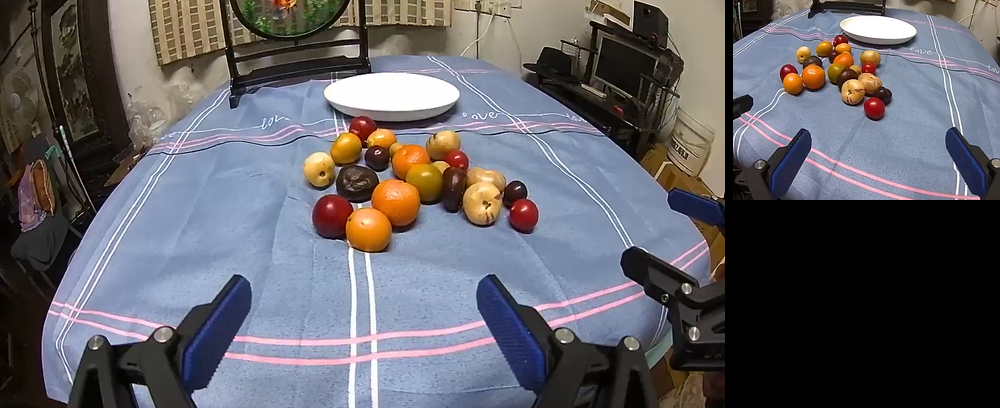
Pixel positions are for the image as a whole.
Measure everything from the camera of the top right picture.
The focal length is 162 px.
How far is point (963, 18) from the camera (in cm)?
109.1
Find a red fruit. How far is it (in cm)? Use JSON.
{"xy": [874, 108], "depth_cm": 23.9}
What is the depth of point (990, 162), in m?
0.060
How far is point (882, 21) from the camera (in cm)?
59.9
